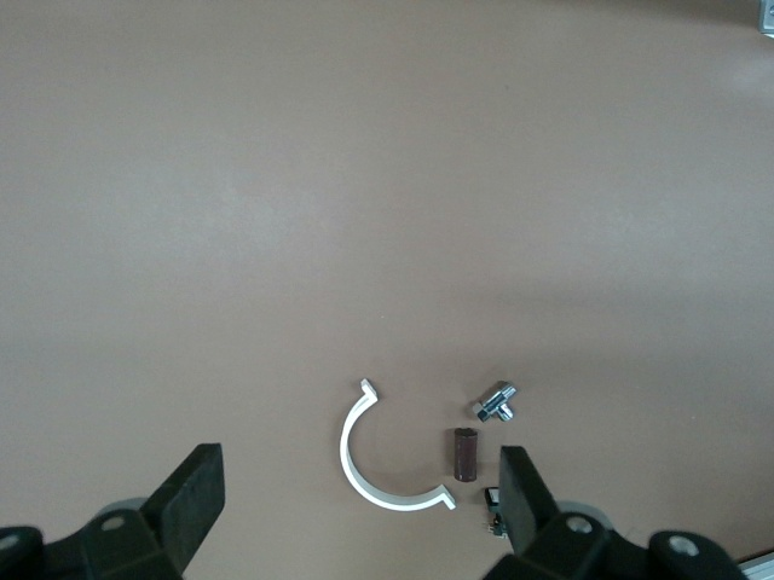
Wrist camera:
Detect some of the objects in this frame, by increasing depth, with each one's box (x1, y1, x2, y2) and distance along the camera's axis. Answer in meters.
dark brown cylinder: [454, 428, 478, 482], 0.584 m
silver metal pipe fitting: [472, 381, 518, 422], 0.587 m
white curved plastic part: [340, 379, 456, 511], 0.602 m

